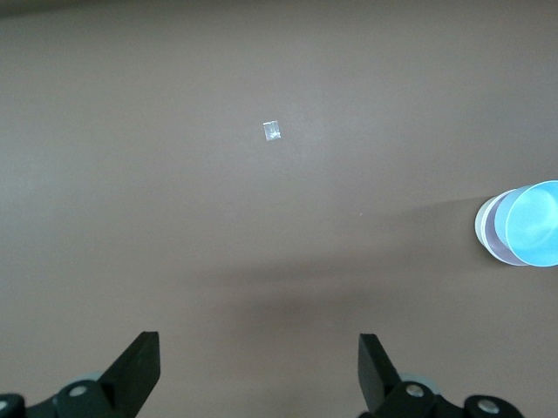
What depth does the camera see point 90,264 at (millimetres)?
Maybe 608 mm.
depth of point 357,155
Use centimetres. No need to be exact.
56 cm from the camera.
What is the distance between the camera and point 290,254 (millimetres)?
584 mm or so.
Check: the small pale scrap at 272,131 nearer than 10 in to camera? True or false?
false
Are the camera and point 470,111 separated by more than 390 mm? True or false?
true
